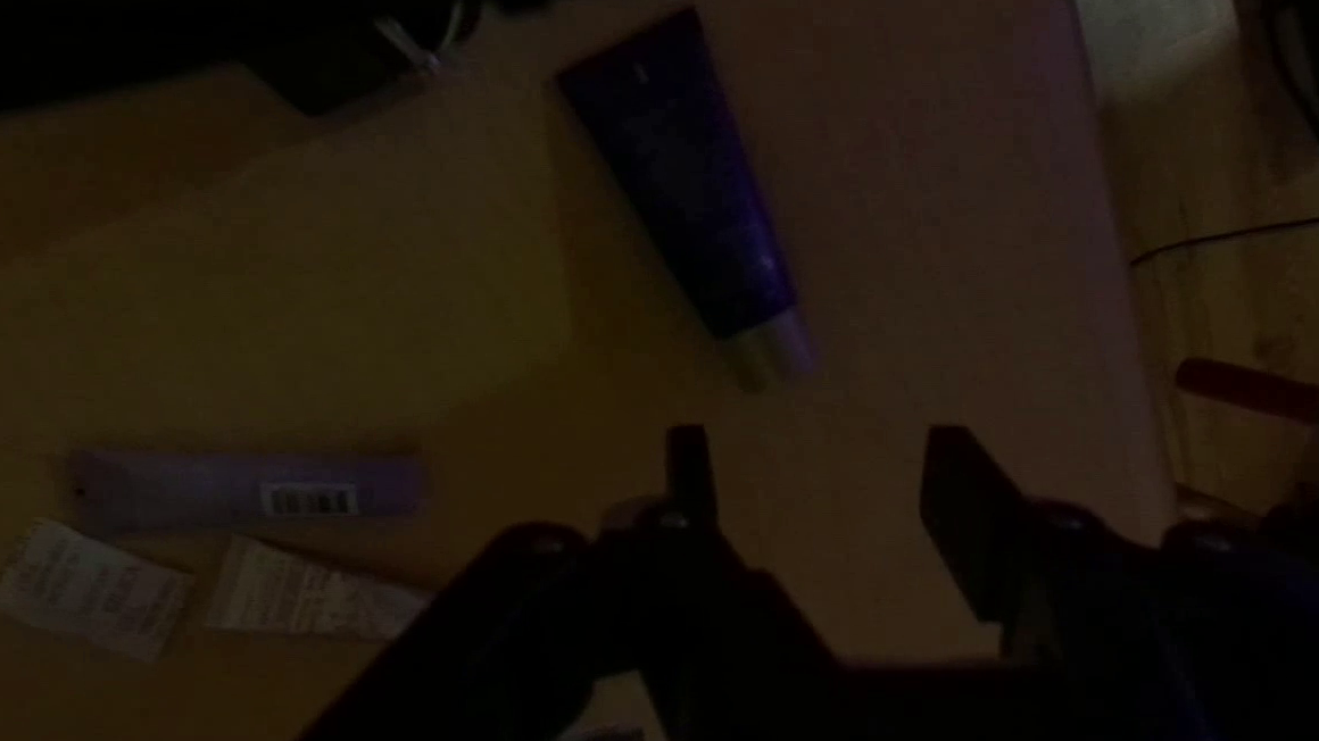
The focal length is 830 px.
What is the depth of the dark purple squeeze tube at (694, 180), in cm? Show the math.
Real span ≈ 11.7 cm
Endpoints: (624, 42), (792, 375)
Span in the image = sqrt((792 - 624)^2 + (375 - 42)^2) = 373 px
Depth = focal length * real span / span in the image = 830 * 11.7 / 373 = 26.0 cm
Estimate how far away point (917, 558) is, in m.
0.33
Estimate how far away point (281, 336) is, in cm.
25.9
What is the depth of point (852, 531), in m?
0.32
